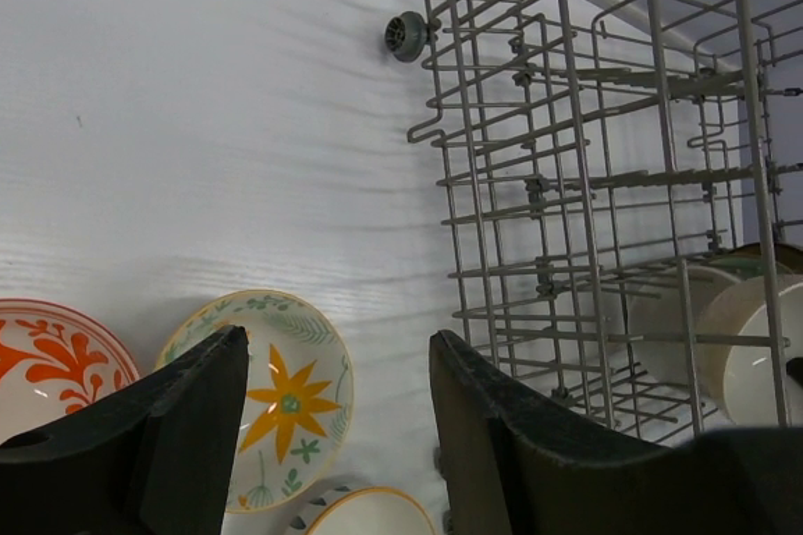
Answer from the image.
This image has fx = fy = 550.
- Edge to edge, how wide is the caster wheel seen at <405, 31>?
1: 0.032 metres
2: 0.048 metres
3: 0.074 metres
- 1
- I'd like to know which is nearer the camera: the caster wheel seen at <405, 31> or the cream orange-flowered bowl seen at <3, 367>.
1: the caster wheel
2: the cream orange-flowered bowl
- 2
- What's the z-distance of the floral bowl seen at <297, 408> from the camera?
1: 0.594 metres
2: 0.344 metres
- 2
